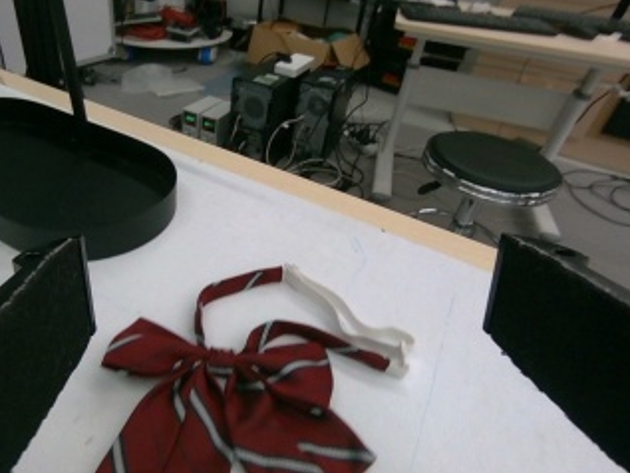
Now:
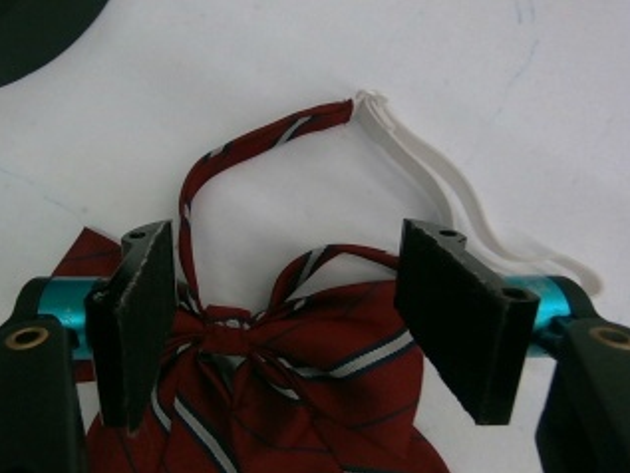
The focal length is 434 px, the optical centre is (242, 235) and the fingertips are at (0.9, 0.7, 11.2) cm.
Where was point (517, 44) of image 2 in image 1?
[357, 259]
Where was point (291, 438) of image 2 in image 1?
[261, 414]
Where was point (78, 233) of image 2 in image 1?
[135, 320]
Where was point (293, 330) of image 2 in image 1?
[259, 354]
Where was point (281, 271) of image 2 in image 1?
[251, 331]
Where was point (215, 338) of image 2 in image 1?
[216, 358]
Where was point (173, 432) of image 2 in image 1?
[187, 417]
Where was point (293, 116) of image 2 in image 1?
[253, 272]
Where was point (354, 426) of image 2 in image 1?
[298, 399]
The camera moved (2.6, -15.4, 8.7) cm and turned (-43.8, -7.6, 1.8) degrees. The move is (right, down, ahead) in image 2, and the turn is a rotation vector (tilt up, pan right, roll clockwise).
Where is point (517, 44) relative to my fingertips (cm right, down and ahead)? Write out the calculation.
In image 1: (357, 259)
Lens distortion: small
With the camera's turn undone = (357, 259) rotated by (43.8, 7.6, -1.8) degrees = (469, -156)
Parallax in y = -156 − 44 = -200 px
Pixels from centre = -156 − 235 = -391 px
Depth = (focal length × move down − pixels from centre × move ahead) / parallax = (434 × (-15.4) − (-391) × 8.7) / (-200) = (-6683.6 − (-3401.7)) / (-200) = -3281.9 / (-200) = 16.4 cm
Right of the camera = (x − centre x) × depth / focal length = (517 − 242) × 16.4 / 434 = 10.4 cm
Down from the camera = (y − centre y) × depth / focal length = (44 − 235) × 16.4 / 434 = -7.2 cm
From the fingertips = (right, down, depth) − fingertips = (10.4, -7.2, 16.4) − (0.9, 0.7, 11.2) = (9.5, -7.9, 5.2) cm
Between the fingers? no
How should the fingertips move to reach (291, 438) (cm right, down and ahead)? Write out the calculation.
In image 1: (261, 414)
Lens distortion: small
With the camera's turn undone = (261, 414) rotated by (43.8, 7.6, -1.8) degrees = (322, 63)
Parallax in y = 63 − 438 = -375 px
Pixels from centre = 63 − 235 = -172 px
Depth = (focal length × move down − pixels from centre × move ahead) / parallax = (434 × (-15.4) − (-172) × 8.7) / (-375) = (-6683.6 − (-1496.4)) / (-375) = -5187.2 / (-375) = 13.8 cm
Right of the camera = (x − centre x) × depth / focal length = (291 − 242) × 13.8 / 434 = 1.6 cm
Down from the camera = (y − centre y) × depth / focal length = (438 − 235) × 13.8 / 434 = 6.5 cm
From the fingertips = (right, down, depth) − fingertips = (1.6, 6.5, 13.8) − (0.9, 0.7, 11.2) = (0.7, 5.8, 2.6) cm
Between the fingers? no
